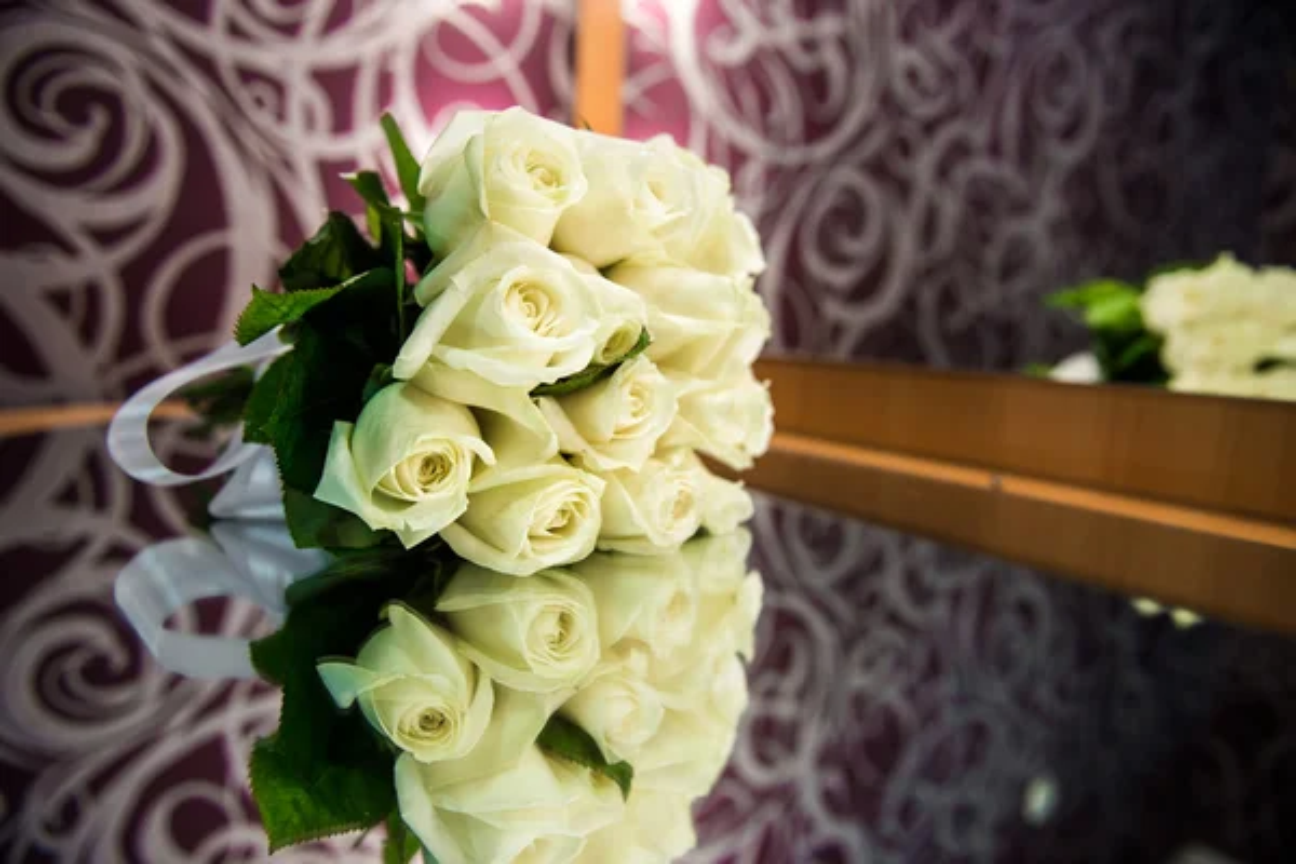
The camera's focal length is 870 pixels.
depth from camera for the white rose at (504, 314)
Use inches. A rough figure will do. Spell it out.
Answer:
Eleven inches.
narrower than 1 inch, the white rose at (504, 314)? Yes or no?
Answer:
No.
